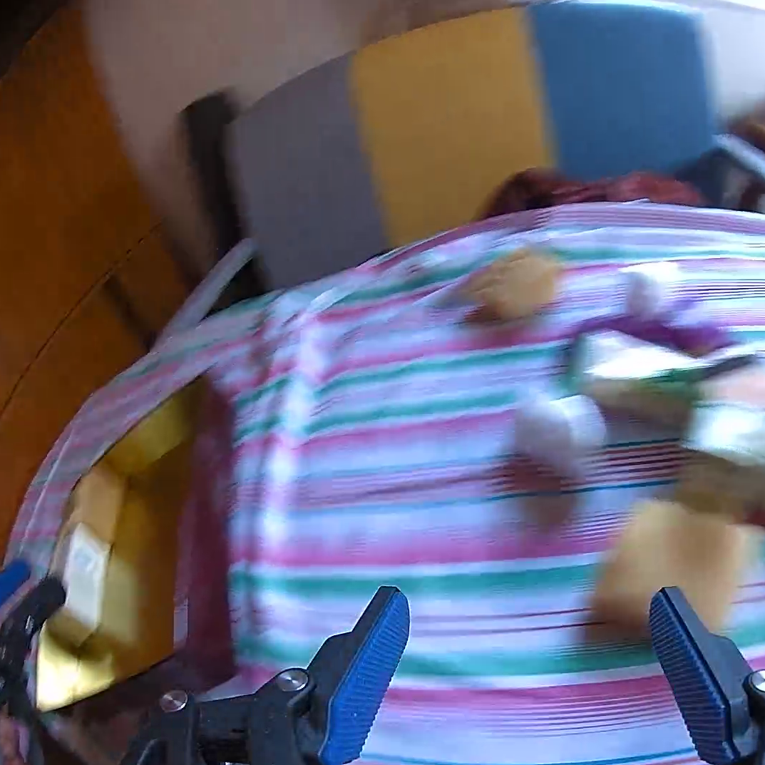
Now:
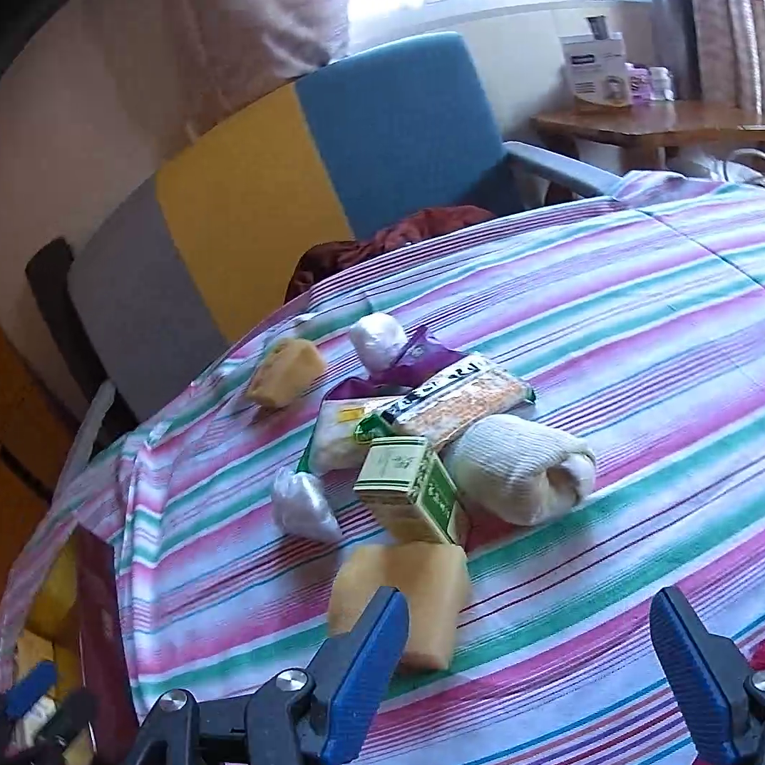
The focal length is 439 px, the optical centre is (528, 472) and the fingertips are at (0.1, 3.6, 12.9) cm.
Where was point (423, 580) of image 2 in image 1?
[718, 556]
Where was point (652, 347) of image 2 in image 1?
out of view
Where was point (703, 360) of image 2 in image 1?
out of view
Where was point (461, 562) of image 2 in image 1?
[741, 547]
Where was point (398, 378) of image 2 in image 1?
[663, 335]
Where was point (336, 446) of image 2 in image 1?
[620, 382]
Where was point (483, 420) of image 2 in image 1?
out of view
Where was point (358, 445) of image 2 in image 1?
[639, 389]
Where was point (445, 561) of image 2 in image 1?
[735, 542]
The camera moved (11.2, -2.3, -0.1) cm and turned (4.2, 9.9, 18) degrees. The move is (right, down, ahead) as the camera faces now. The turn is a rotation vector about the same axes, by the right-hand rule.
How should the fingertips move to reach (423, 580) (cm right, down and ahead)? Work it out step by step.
Same point in image 1: (718, 556)
Lens distortion: too large to triangulate
Estimated depth ≈ 19.4 cm
Right of the camera ≈ -4.8 cm
Down from the camera ≈ 5.0 cm
Offset = (right, down, depth) - fingertips = (-4.8, 5.0, 19.4) - (0.1, 3.6, 12.9) = (-4.9, 1.4, 6.5) cm
Between the fingers? no
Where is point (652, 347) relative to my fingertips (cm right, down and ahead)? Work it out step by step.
Same point in image 1: out of view, so can't triangulate
Estimated depth ≈ 30.7 cm
Right of the camera ≈ 9.2 cm
Down from the camera ≈ -9.3 cm
Offset = (right, down, depth) - fingertips = (9.2, -9.3, 30.7) - (0.1, 3.6, 12.9) = (9.1, -12.9, 17.8) cm
Between the fingers? no
